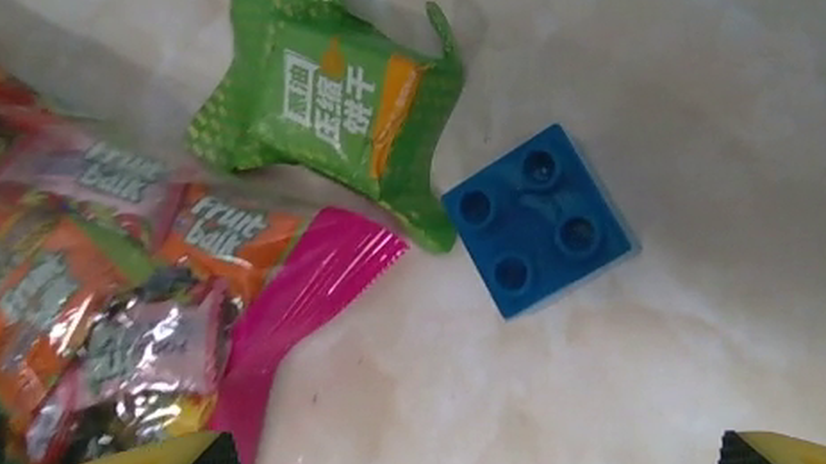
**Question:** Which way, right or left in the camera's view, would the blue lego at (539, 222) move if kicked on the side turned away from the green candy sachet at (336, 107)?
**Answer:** left

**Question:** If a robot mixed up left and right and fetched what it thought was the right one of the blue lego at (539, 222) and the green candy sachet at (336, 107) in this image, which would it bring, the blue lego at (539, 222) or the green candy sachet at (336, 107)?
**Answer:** the green candy sachet

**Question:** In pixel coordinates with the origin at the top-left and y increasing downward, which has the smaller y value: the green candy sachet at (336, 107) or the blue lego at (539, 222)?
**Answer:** the green candy sachet

